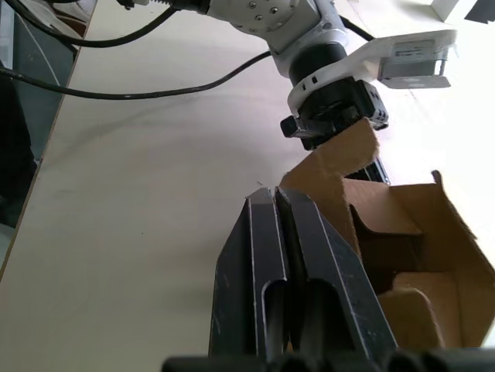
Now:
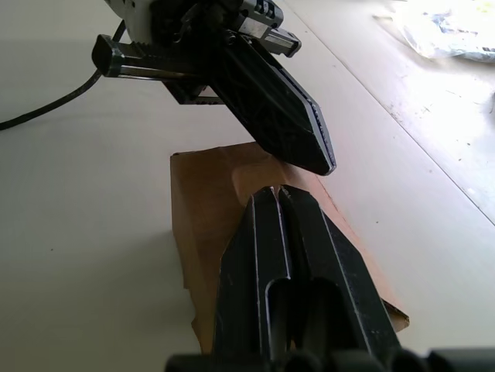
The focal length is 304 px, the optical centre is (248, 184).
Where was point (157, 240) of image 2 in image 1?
hidden
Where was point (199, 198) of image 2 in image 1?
hidden
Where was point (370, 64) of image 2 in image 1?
[441, 99]
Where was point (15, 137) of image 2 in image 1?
[120, 133]
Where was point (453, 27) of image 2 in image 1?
out of view
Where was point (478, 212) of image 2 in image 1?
out of view
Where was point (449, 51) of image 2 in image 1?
out of view
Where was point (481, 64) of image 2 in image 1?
out of view
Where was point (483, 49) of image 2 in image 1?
out of view
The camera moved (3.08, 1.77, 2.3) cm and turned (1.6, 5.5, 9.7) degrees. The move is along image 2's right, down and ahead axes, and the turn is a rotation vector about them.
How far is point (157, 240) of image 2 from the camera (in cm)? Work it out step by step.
Same point in image 1: hidden, so can't triangulate
Estimated depth: about 17.1 cm
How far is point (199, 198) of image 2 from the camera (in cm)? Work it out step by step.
Same point in image 1: hidden, so can't triangulate
Estimated depth: about 11.8 cm
